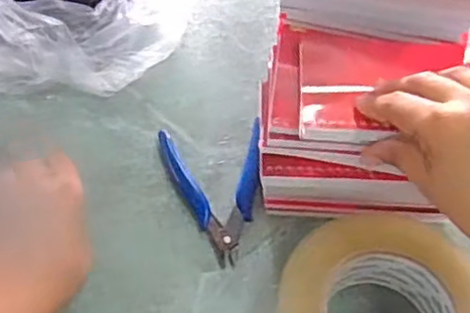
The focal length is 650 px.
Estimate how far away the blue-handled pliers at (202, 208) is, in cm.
48.1
